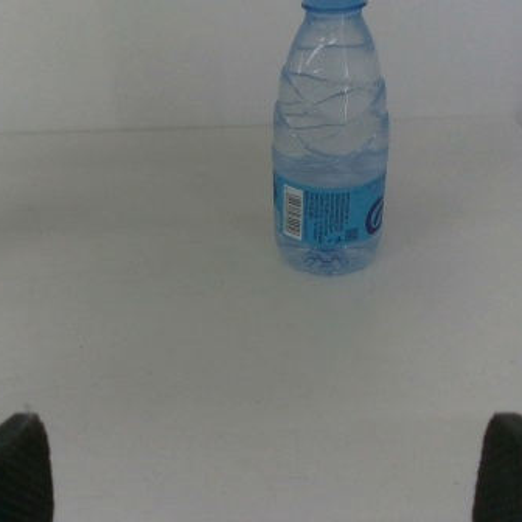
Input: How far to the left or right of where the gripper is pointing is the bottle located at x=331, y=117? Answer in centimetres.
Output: right by 4.6 cm
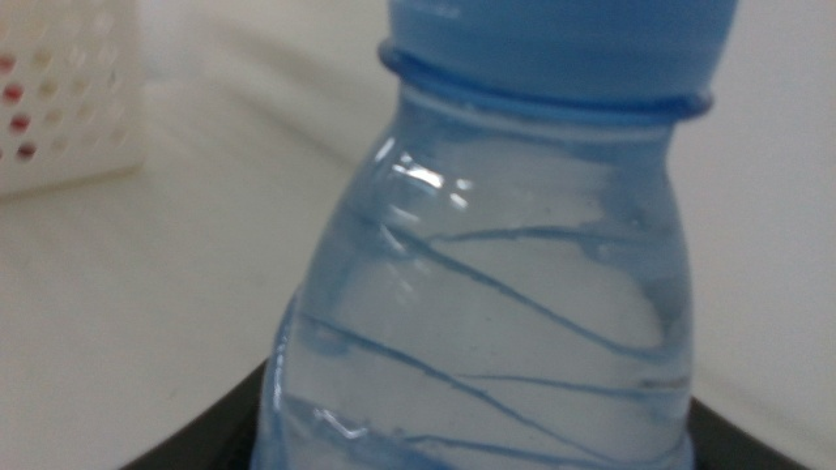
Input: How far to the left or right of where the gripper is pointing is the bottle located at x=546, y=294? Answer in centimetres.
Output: right by 5.7 cm
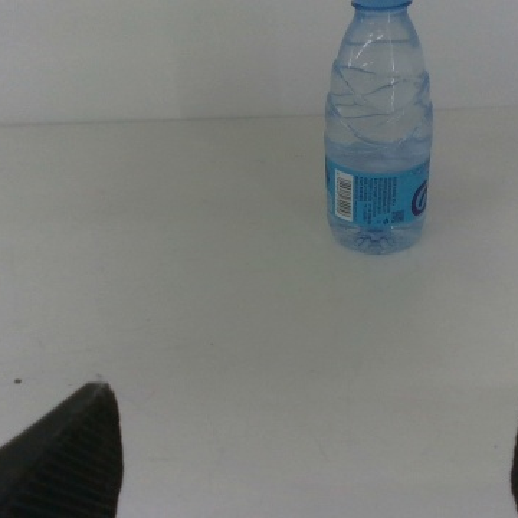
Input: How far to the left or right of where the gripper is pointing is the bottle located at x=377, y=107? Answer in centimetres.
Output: right by 4.5 cm
